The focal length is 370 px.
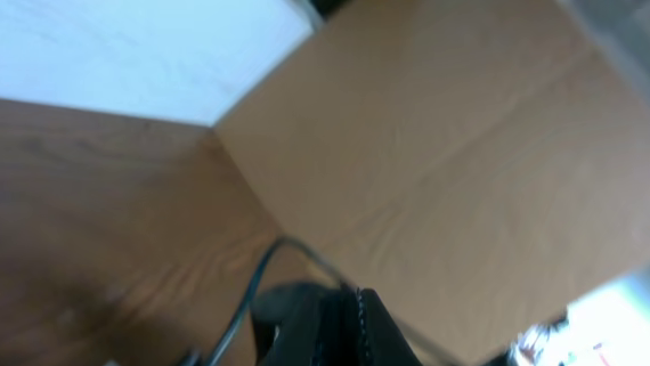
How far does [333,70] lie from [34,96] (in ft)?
1.798

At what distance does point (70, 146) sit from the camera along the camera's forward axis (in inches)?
21.82

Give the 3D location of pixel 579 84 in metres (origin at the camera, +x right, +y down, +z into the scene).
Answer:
(0.502, -0.193, 0.697)

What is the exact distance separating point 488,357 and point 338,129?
0.609 meters

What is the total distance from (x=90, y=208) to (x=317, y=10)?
1.928 feet

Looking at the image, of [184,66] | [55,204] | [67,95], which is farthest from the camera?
[184,66]

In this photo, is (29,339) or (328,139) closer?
(29,339)

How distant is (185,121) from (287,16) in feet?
1.110

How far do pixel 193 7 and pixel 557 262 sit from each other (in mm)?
833

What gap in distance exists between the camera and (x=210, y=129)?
3.137 feet

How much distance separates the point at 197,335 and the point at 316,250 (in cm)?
40.7

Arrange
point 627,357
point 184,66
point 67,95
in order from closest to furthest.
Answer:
point 67,95 < point 184,66 < point 627,357

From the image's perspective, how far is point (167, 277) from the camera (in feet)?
1.788

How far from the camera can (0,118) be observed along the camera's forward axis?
49.4 cm

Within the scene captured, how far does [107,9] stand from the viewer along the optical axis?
0.503m

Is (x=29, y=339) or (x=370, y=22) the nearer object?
(x=29, y=339)

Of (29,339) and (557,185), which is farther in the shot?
(557,185)

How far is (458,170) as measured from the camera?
0.783 meters

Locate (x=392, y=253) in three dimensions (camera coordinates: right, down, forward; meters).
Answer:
(0.155, 0.161, 0.842)

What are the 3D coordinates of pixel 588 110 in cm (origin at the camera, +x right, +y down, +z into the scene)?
(51.9, -14.4, 69.6)

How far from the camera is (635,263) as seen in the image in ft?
2.279

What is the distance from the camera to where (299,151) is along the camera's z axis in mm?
886

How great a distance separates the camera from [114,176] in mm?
590
